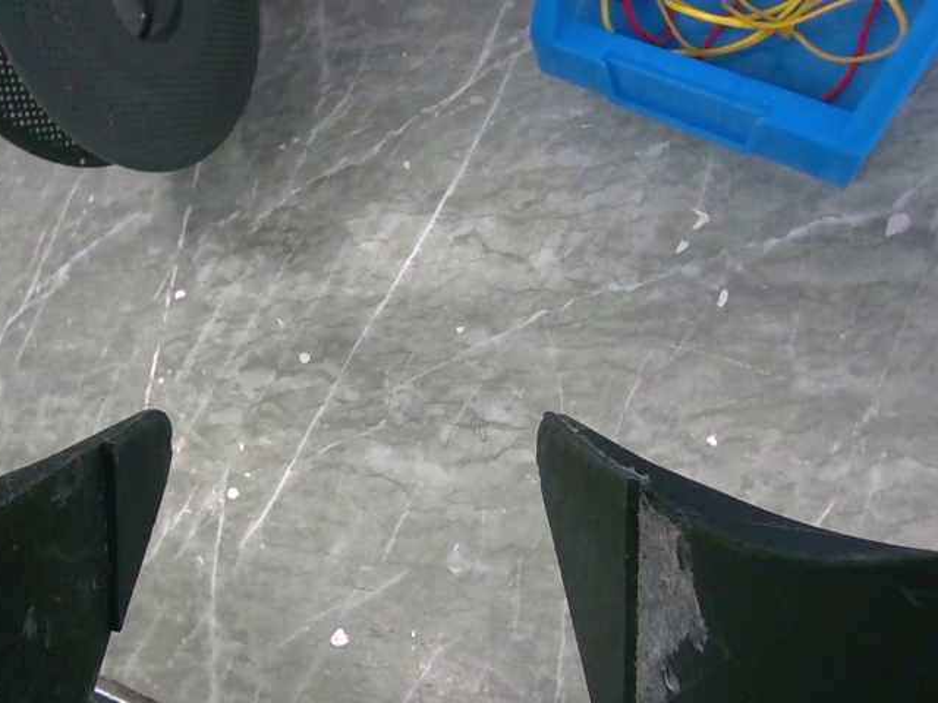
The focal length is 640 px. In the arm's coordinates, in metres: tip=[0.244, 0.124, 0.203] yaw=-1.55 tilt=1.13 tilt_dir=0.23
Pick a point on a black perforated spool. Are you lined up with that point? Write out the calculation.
Black perforated spool: pixel (147, 98)
Going straight down, the gripper lands at: (521, 461)
Error right in the picture ≈ -0.186 m
Error up in the picture ≈ 0.203 m
Picture right, in the arm's axes = (cos(yaw), sin(yaw)) = (cos(-1.55), sin(-1.55)) = (0.021, -1.000)
Picture up, in the arm's axes = (-sin(yaw), cos(yaw)) = (1.000, 0.021)
Move = error right * picture right + error up * picture up = -0.186 * (0.021, -1.000) + 0.203 * (1.000, 0.021) = (0.199, 0.190) m
Target = tip + move = (0.244, 0.124) + (0.199, 0.190) = (0.443, 0.314) m
Length of the move = sqrt(0.199^2 + 0.190^2) = 0.275 m
Lined up (within 0.02 m)? 0.275 >= 0.02, so no
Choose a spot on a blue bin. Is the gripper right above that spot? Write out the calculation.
Blue bin: pixel (742, 98)
Going straight down, the gripper lands at: (521, 461)
Error right in the picture ≈ 0.109 m
Error up in the picture ≈ 0.143 m
Picture right, in the arm's axes = (cos(yaw), sin(yaw)) = (cos(-1.55), sin(-1.55)) = (0.021, -1.000)
Picture up, in the arm's axes = (-sin(yaw), cos(yaw)) = (1.000, 0.021)
Move = error right * picture right + error up * picture up = 0.109 * (0.021, -1.000) + 0.143 * (1.000, 0.021) = (0.145, -0.106) m
Target = tip + move = (0.244, 0.124) + (0.145, -0.106) = (0.389, 0.018) m
Length of the move = sqrt(0.145^2 + (-0.106)^2) = 0.180 m
Lined up (within 0.02 m)? 0.180 >= 0.02, so no
